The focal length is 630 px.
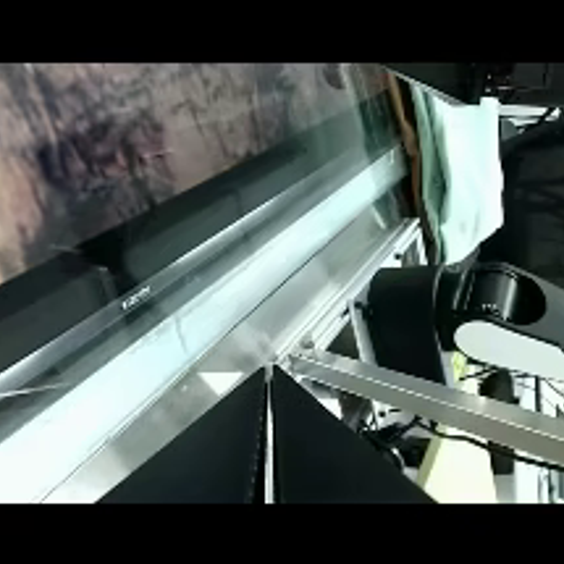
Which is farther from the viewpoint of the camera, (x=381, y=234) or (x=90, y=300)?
(x=381, y=234)

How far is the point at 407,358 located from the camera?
2.115 feet

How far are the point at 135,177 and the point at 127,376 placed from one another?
127mm

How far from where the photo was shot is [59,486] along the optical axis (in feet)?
1.114

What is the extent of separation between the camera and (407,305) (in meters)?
0.631

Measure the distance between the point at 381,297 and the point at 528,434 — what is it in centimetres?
28.8

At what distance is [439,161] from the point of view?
2.676 ft

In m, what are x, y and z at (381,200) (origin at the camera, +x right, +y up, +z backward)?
(0.118, 0.096, -0.752)

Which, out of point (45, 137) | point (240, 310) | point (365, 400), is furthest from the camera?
point (365, 400)

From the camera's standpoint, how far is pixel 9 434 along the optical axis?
317mm

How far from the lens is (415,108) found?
0.787 metres

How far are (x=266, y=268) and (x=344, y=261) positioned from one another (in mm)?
150

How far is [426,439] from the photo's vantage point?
2.607 feet

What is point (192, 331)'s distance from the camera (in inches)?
17.47

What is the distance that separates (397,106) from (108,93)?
48.4 cm

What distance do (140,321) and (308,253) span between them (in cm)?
22.7

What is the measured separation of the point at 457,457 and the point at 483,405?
1.552 feet

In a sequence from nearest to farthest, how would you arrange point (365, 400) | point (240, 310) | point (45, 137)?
point (45, 137) → point (240, 310) → point (365, 400)

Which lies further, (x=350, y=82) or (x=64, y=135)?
(x=350, y=82)

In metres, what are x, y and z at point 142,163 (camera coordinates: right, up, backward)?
(-0.091, 0.077, -0.410)

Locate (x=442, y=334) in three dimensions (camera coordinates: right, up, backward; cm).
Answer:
(15.8, -5.2, -62.7)

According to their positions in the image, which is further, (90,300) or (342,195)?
(342,195)

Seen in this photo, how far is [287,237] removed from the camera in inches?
22.12
